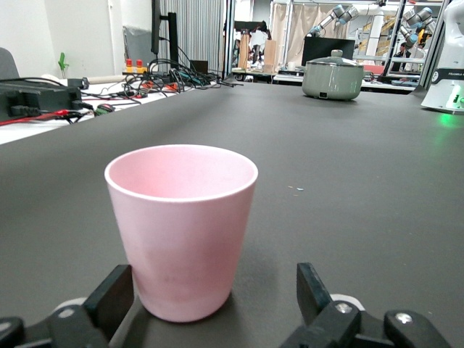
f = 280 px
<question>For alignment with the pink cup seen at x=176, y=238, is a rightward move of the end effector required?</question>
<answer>No</answer>
